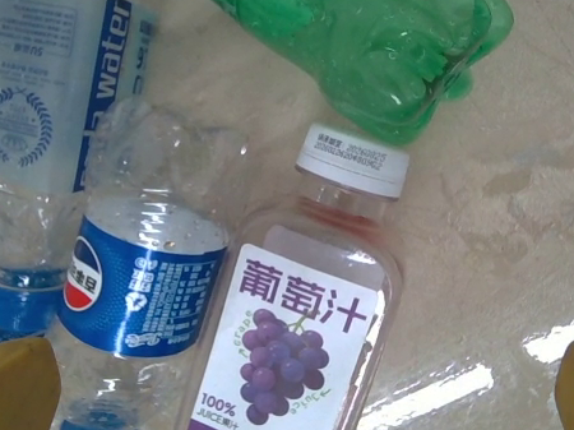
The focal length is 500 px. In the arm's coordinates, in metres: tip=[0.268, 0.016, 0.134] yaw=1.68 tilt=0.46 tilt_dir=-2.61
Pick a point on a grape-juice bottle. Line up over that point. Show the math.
Grape-juice bottle: at (301, 315)
Where the gripper would land: (354, 268)
Error right in the image ≈ -0.019 m
Error up in the image ≈ -0.019 m
Image right, in the arm's axes = (cos(yaw), sin(yaw)) = (cos(1.68), sin(1.68)) = (-0.109, 0.994)
Image up, in the arm's axes = (-sin(yaw), cos(yaw)) = (-0.994, -0.109)
Move = error right · image right + error up · image up = -0.019 · (-0.109, 0.994) + (-0.019) · (-0.994, -0.109) = (0.021, -0.017) m
Goal = tip + move = (0.268, 0.016) + (0.021, -0.017) = (0.289, -0.001) m
Distance to move = √(0.021² + (-0.017)²) = 0.027 m
Lined up before the move (within 0.02 m)? 0.027 ≥ 0.02, so no
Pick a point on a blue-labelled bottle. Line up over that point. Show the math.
Blue-labelled bottle: at (166, 188)
Where the gripper would land: (354, 268)
Error right in the image ≈ -0.061 m
Error up in the image ≈ 0.028 m
Image right, in the arm's axes = (cos(yaw), sin(yaw)) = (cos(1.68), sin(1.68)) = (-0.109, 0.994)
Image up, in the arm's axes = (-sin(yaw), cos(yaw)) = (-0.994, -0.109)
Move = error right · image right + error up · image up = -0.061 · (-0.109, 0.994) + 0.028 · (-0.994, -0.109) = (-0.021, -0.064) m
Goal = tip + move = (0.268, 0.016) + (-0.021, -0.064) = (0.247, -0.048) m
Distance to move = √((-0.021)² + (-0.064)²) = 0.067 m
Lined up before the move (within 0.02 m)? 0.067 ≥ 0.02, so no
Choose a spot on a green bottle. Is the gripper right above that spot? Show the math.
Green bottle: at (384, 13)
Where the gripper would land: (354, 268)
Error right in the image ≈ 0.011 m
Error up in the image ≈ 0.078 m
Image right, in the arm's axes = (cos(yaw), sin(yaw)) = (cos(1.68), sin(1.68)) = (-0.109, 0.994)
Image up, in the arm's axes = (-sin(yaw), cos(yaw)) = (-0.994, -0.109)
Move = error right · image right + error up · image up = 0.011 · (-0.109, 0.994) + 0.078 · (-0.994, -0.109) = (-0.079, 0.002) m
Goal = tip + move = (0.268, 0.016) + (-0.079, 0.002) = (0.189, 0.018) m
Distance to move = √((-0.079)² + 0.002²) = 0.079 m
Lined up (within 0.02 m)? 0.079 ≥ 0.02, so no
